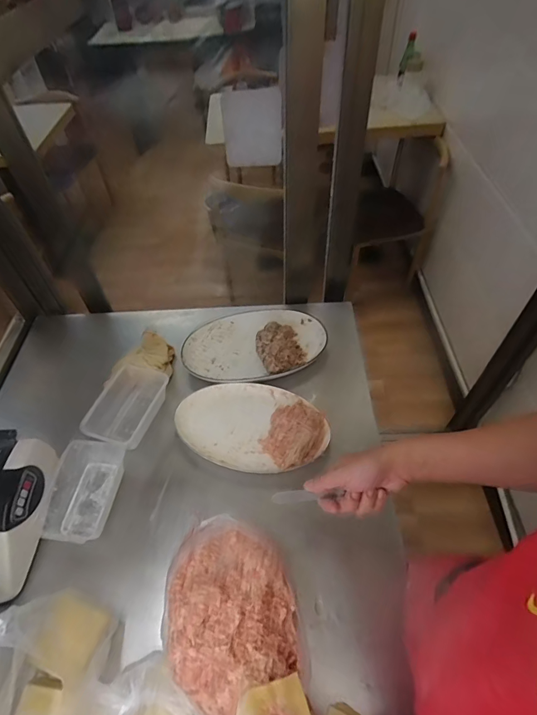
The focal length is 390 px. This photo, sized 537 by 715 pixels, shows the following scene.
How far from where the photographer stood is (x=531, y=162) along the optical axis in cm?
122.2

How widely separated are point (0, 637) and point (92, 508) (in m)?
0.312

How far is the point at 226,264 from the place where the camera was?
85.02 inches

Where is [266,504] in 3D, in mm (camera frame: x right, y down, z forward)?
(-4, 253, 659)

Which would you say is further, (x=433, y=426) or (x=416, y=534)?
(x=433, y=426)

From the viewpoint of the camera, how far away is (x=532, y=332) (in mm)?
1207

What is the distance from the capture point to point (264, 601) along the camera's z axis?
0.495 meters

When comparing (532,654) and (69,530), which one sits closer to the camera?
(532,654)

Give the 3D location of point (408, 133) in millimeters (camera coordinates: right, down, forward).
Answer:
(660, -1057, 1918)

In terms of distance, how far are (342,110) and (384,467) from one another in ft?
2.161

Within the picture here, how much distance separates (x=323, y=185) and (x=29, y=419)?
41.30 inches

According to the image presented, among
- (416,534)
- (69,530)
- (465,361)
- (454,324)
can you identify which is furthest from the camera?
(454,324)

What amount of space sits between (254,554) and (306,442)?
8.09 inches

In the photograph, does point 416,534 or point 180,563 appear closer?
point 180,563

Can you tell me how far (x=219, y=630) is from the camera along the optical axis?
1.528 ft

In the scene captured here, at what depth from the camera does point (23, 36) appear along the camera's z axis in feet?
1.922

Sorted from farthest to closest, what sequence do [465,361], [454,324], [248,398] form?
1. [454,324]
2. [465,361]
3. [248,398]

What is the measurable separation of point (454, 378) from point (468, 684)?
4.956ft

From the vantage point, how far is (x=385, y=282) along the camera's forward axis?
2.099 m

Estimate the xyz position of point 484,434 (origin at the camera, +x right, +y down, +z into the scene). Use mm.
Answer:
(239, 86, 438)

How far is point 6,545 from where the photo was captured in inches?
21.48

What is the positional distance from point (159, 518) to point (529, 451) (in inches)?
21.51

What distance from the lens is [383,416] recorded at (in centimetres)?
171.0
